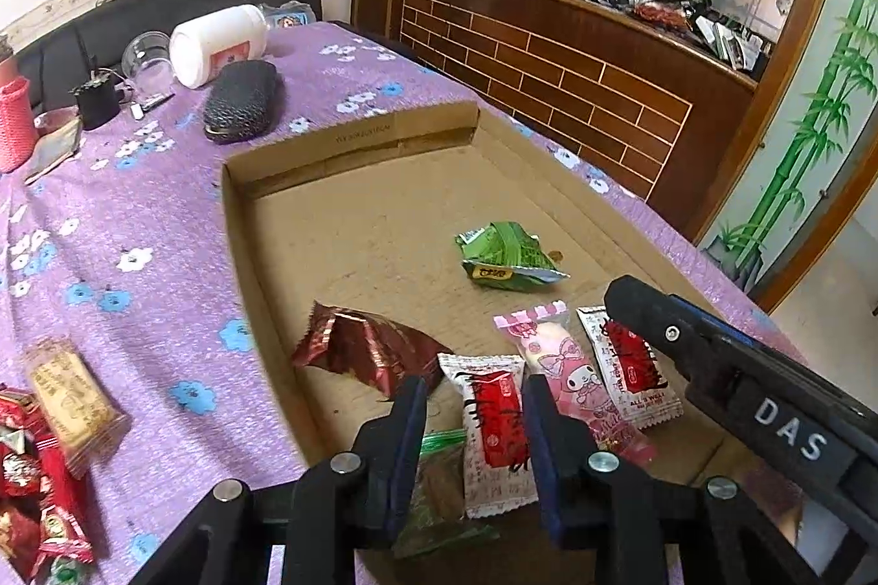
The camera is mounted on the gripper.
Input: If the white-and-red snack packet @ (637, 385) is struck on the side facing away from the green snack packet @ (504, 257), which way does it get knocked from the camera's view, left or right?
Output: left
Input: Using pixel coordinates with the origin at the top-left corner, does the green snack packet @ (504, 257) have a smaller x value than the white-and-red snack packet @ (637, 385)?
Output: yes
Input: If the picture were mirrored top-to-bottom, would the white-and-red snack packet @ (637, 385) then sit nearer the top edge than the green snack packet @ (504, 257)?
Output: yes
